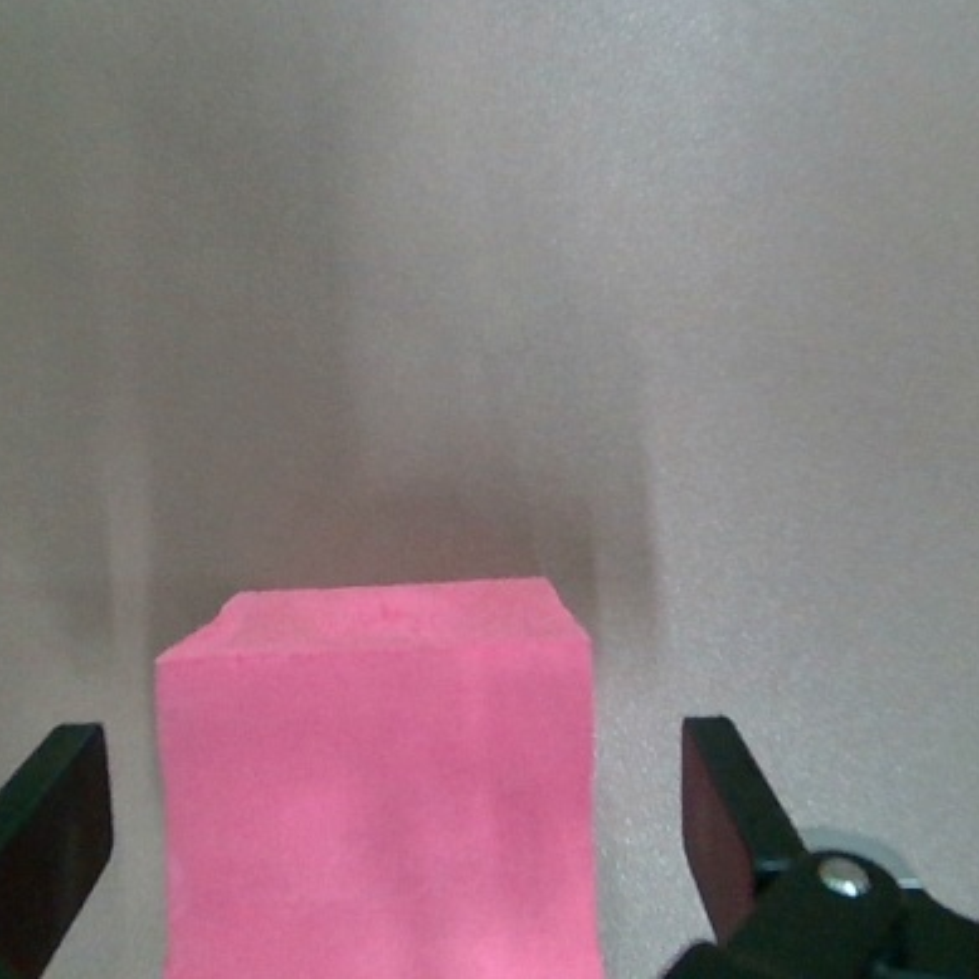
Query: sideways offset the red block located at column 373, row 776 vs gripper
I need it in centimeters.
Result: Looks like 0.1 cm left.
